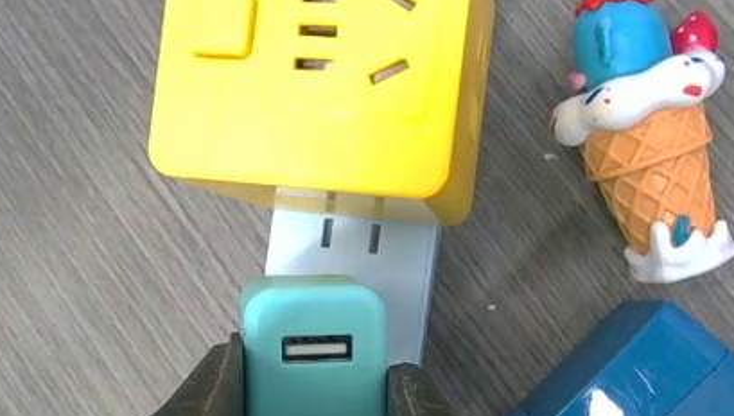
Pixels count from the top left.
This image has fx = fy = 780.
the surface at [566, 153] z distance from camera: 8.8 in
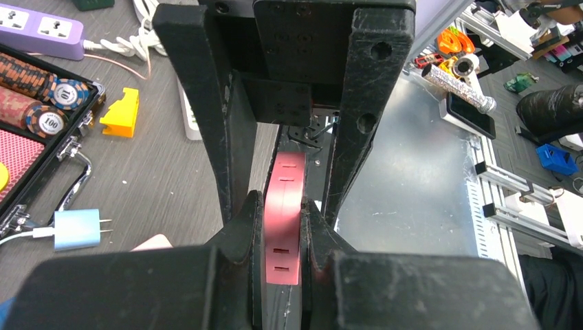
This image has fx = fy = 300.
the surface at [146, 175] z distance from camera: 16.3 in
